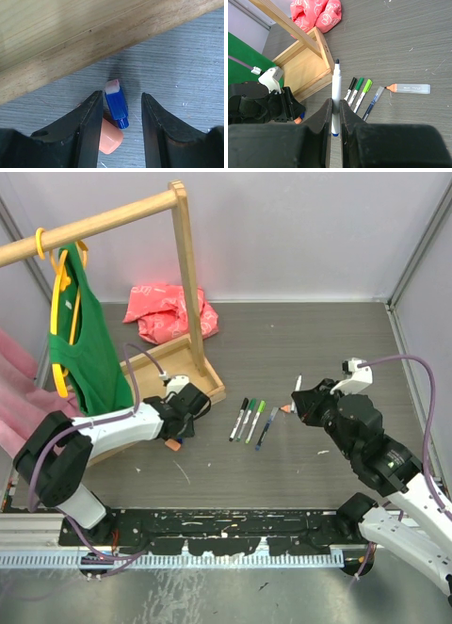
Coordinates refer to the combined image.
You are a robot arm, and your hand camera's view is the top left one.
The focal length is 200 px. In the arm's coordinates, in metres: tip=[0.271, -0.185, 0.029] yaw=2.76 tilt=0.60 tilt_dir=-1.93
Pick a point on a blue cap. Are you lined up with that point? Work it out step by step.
Blue cap: at (117, 104)
Spot straight below the gripper: (121, 93)
Error right in the picture: about -0.003 m
Error up in the picture: about -0.009 m
Picture right, in the arm's axes = (cos(yaw), sin(yaw)) = (cos(2.76), sin(2.76)) = (-0.928, 0.372)
Picture up, in the arm's axes = (-sin(yaw), cos(yaw)) = (-0.372, -0.928)
Move = error right * picture right + error up * picture up = -0.003 * (-0.928, 0.372) + (-0.009) * (-0.372, -0.928) = (0.006, 0.007) m
Goal = tip + move = (0.271, -0.185) + (0.006, 0.007) = (0.277, -0.178) m
Length of the move = sqrt(0.006^2 + 0.007^2) = 0.009 m
Lined up (within 0.02 m)? 0.009 < 0.02, so yes
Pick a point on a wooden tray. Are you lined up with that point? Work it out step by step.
Wooden tray: at (165, 15)
Spot straight below the gripper: (121, 93)
Error right in the picture: about 0.021 m
Error up in the picture: about 0.057 m
Picture right, in the arm's axes = (cos(yaw), sin(yaw)) = (cos(2.76), sin(2.76)) = (-0.928, 0.372)
Picture up, in the arm's axes = (-sin(yaw), cos(yaw)) = (-0.372, -0.928)
Move = error right * picture right + error up * picture up = 0.021 * (-0.928, 0.372) + 0.057 * (-0.372, -0.928) = (-0.041, -0.045) m
Goal = tip + move = (0.271, -0.185) + (-0.041, -0.045) = (0.230, -0.230) m
Length of the move = sqrt((-0.041)^2 + (-0.045)^2) = 0.061 m
Lined up (within 0.02 m)? 0.061 >= 0.02, so no
